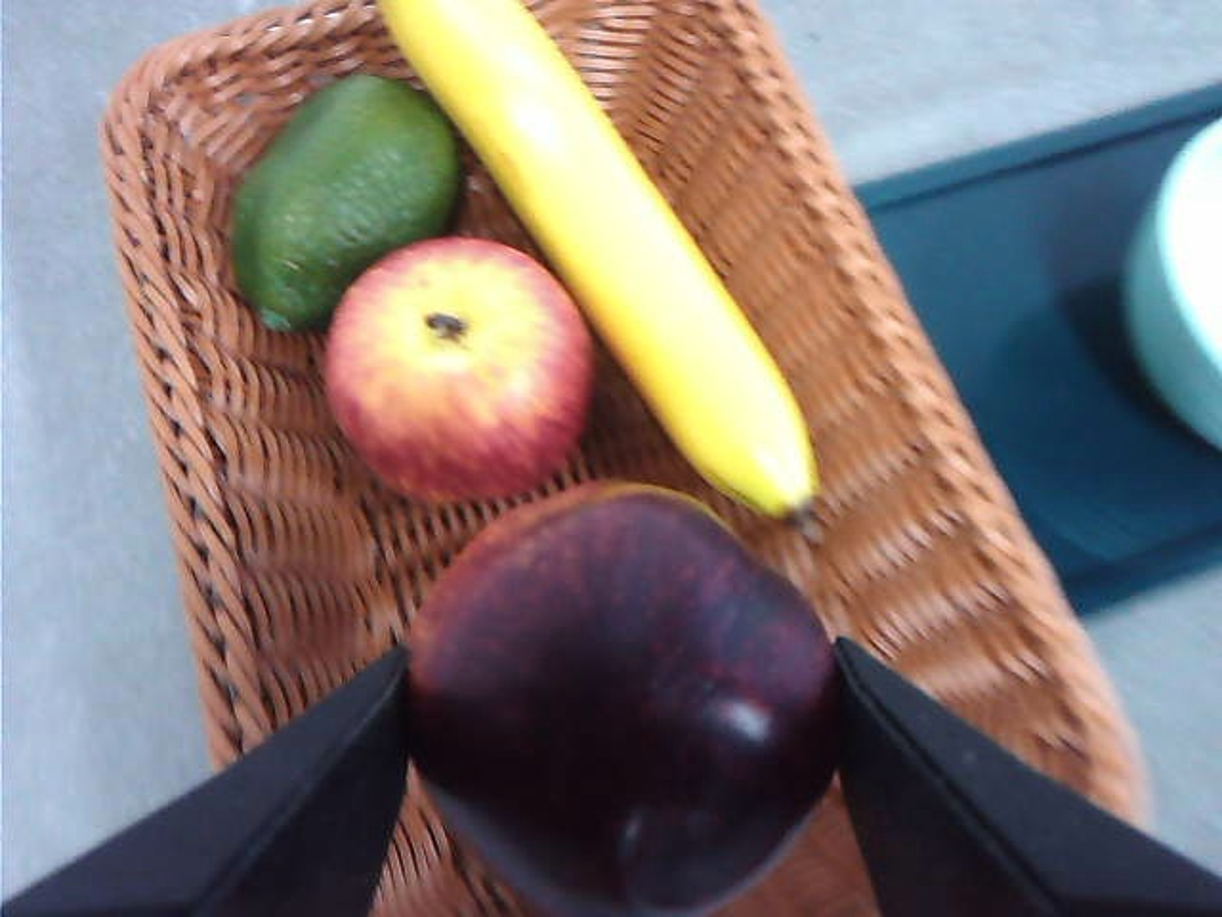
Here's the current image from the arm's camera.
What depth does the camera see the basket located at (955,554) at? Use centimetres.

About 22.2 centimetres

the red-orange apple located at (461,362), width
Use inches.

About 2.7 inches

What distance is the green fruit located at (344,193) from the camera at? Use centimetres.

About 24.3 centimetres

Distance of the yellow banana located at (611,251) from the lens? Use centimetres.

About 24.9 centimetres

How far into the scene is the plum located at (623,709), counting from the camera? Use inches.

About 3.8 inches

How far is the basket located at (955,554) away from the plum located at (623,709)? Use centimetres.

About 15.1 centimetres

